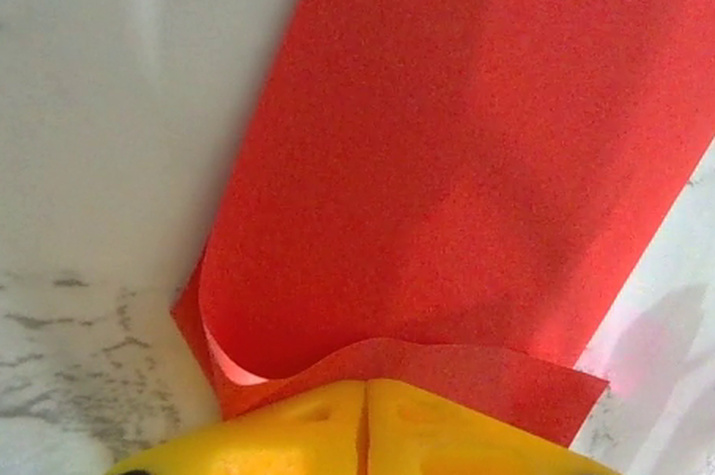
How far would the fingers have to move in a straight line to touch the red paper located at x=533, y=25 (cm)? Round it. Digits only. 6
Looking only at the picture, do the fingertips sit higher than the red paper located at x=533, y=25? no
